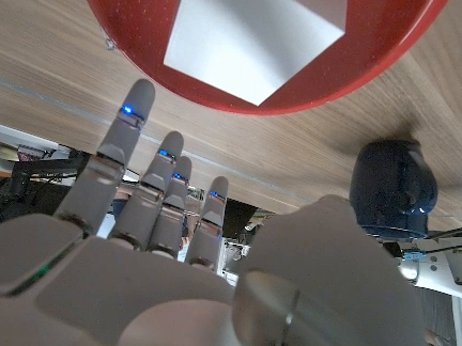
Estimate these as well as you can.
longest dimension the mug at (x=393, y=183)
About 11.9 centimeters

